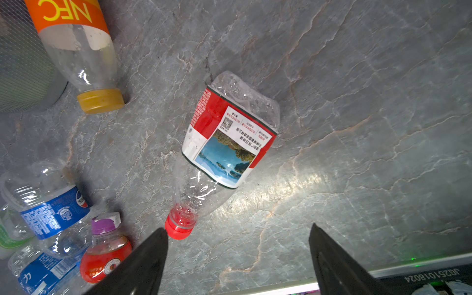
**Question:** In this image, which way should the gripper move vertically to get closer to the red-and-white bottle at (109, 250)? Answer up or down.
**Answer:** Down.

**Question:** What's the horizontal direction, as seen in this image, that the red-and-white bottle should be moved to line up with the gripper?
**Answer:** Right.

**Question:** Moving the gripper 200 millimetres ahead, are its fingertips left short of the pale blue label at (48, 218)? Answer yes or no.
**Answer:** No.

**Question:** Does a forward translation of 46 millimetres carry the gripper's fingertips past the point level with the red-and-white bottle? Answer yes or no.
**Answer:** No.

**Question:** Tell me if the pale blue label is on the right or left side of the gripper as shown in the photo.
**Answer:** Left.

